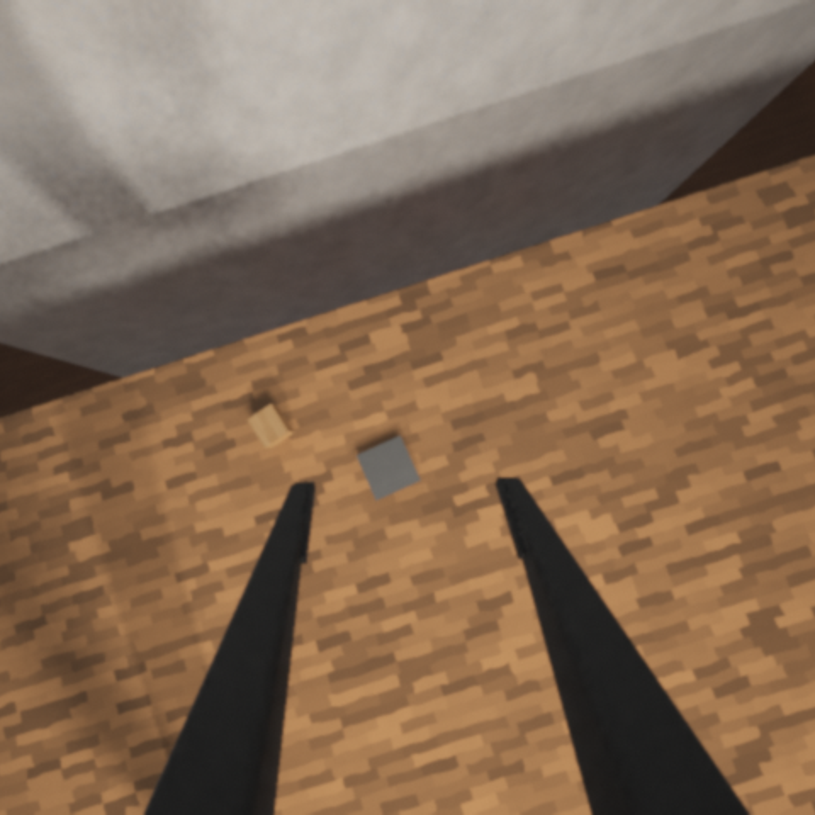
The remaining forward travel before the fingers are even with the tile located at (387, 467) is 18 centimeters.
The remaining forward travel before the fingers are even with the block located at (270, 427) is 20 centimeters.
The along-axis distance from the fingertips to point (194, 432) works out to 22 centimeters.
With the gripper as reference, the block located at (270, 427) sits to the left.
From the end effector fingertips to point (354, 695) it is 35 centimeters.
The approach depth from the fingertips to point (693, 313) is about 29 centimeters.
